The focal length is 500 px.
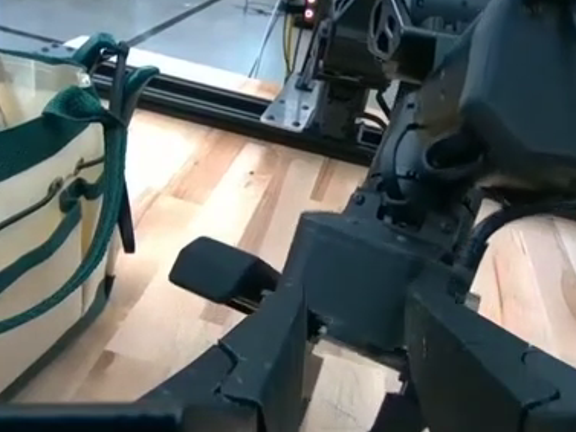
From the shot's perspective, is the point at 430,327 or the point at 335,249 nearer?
the point at 430,327

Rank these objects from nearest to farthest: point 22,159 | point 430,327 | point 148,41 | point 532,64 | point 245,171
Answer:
1. point 430,327
2. point 532,64
3. point 22,159
4. point 245,171
5. point 148,41

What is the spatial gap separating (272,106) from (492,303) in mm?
333

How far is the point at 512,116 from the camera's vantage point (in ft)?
0.459

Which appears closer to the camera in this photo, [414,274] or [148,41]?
[414,274]

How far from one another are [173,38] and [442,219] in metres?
3.332

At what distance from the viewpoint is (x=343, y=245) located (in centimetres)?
16.3

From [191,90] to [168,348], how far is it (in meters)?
0.379

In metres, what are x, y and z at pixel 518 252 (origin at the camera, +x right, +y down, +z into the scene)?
(0.224, 0.036, 0.468)

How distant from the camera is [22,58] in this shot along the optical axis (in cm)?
28.4

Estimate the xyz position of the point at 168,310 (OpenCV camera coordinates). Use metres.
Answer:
(-0.080, 0.064, 0.341)

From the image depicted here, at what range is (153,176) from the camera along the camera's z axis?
47.2 cm

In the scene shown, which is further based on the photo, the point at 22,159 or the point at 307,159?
the point at 307,159

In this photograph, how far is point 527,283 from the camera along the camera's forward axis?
1.416ft

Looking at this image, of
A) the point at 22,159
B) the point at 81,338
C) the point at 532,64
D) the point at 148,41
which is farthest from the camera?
the point at 148,41

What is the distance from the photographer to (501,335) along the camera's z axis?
7.6cm

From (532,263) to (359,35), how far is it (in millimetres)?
272

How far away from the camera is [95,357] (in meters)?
0.301

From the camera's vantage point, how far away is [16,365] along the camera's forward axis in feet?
0.855

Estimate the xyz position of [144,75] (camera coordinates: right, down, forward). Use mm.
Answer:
(-80, -78, 280)

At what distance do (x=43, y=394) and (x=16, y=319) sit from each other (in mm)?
69

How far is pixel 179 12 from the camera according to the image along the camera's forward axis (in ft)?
11.989

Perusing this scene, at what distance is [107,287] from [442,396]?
294 millimetres
